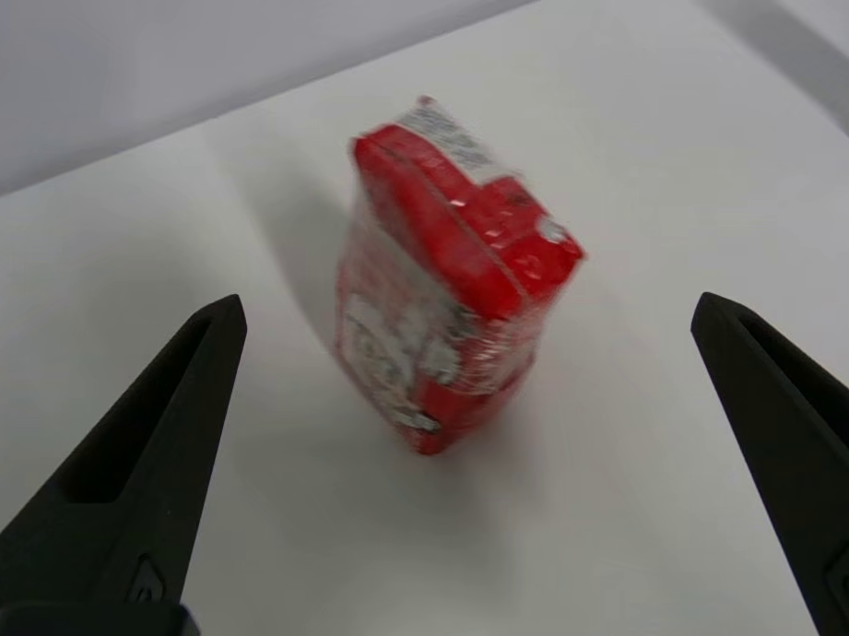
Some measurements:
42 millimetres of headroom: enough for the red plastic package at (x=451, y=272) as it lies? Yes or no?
No
